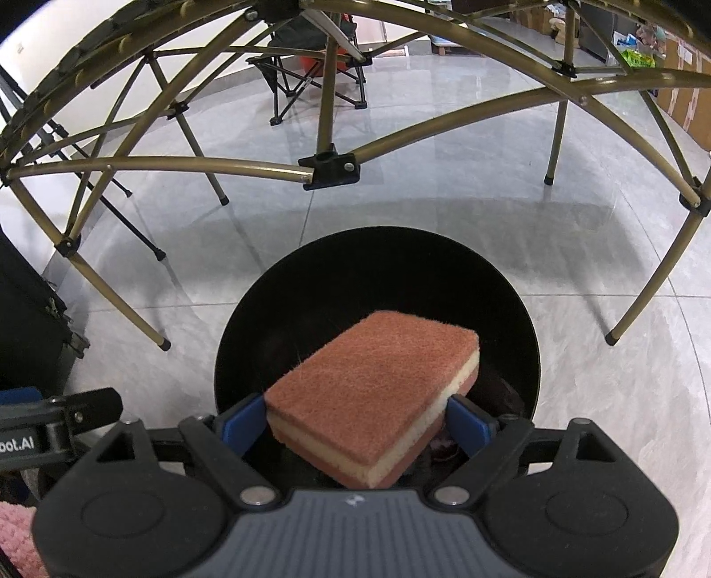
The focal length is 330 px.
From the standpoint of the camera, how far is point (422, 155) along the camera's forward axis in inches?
30.02

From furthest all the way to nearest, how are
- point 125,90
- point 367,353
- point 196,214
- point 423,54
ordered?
point 423,54 → point 196,214 → point 125,90 → point 367,353

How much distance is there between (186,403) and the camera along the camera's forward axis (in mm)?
514

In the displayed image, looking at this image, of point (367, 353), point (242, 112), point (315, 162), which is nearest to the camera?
point (367, 353)

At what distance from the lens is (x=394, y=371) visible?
136 millimetres

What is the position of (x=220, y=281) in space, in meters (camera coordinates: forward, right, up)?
(0.646, -0.287, 0.084)

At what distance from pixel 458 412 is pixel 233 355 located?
6.91 inches

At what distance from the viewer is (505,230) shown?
0.594 m

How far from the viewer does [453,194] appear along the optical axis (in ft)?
2.184

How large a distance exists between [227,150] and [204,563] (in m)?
1.209

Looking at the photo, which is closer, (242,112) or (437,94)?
(437,94)

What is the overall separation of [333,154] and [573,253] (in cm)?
53.5

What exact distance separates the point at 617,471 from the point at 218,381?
0.728 ft

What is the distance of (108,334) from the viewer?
63.9 cm

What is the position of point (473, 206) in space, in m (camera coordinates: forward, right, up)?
(0.640, 0.245, 0.245)

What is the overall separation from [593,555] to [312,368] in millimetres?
127

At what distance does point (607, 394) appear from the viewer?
0.401 metres

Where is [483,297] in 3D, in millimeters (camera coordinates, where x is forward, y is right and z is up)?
(245, 98, 19)

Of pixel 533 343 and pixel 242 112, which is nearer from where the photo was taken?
pixel 533 343

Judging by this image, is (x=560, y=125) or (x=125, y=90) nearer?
(x=125, y=90)

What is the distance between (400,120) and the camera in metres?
0.887

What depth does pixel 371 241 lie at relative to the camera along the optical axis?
266 millimetres

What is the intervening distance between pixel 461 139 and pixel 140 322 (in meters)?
0.892
